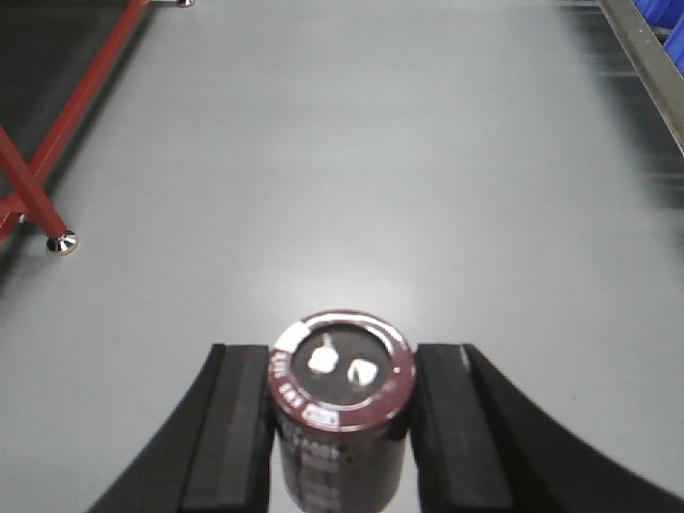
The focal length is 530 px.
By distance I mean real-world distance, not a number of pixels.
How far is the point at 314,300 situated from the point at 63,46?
5.121 ft

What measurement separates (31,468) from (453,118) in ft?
5.038

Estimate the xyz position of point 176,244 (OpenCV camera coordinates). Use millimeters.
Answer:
(-444, 14, 1432)

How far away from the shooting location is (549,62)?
207.3cm

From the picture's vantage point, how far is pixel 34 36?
2019 millimetres

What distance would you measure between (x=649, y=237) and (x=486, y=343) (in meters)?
0.630

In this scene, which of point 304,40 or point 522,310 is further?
point 304,40

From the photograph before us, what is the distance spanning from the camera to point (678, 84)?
1390mm

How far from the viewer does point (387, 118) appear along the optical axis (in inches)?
71.32

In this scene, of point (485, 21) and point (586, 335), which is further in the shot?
point (485, 21)

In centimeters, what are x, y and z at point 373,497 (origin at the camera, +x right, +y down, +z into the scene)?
(0.8, 6.5, 13.4)

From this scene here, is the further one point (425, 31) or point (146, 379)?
point (425, 31)

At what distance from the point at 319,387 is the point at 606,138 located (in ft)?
6.339

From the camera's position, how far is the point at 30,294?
132.1 cm

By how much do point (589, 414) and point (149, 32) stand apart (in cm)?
199.9

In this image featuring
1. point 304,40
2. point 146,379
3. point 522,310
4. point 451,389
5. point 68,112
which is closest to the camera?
point 451,389

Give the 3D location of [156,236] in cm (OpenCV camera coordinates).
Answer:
(-50.4, -0.6, 144.7)

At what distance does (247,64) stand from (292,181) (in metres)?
0.652

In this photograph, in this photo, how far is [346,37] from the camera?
84.11 inches

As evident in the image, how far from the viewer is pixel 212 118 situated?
178.7 cm

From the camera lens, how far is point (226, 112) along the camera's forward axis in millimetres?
1810

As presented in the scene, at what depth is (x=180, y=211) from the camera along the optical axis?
1513 millimetres

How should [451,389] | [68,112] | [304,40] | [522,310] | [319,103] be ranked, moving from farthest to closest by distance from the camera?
[304,40]
[319,103]
[68,112]
[522,310]
[451,389]
